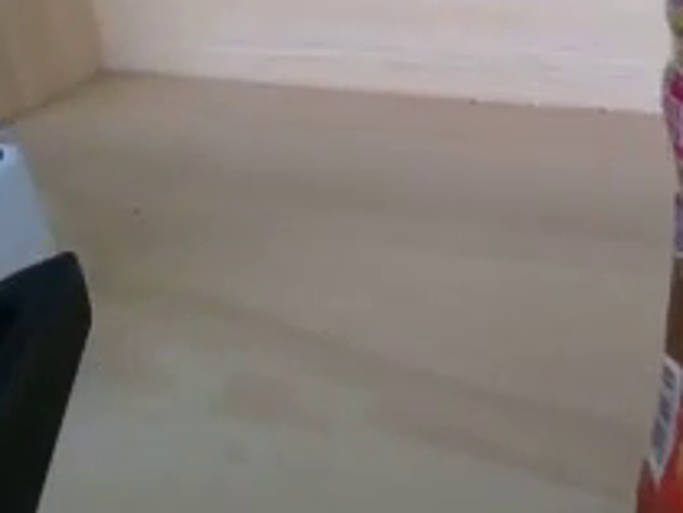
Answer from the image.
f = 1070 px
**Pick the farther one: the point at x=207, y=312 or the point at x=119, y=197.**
point at x=119, y=197

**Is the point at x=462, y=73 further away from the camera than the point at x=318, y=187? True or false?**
True.

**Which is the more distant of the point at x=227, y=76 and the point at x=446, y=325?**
point at x=227, y=76

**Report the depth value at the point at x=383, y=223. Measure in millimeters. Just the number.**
441

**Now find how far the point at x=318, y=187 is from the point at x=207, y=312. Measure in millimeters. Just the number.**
106

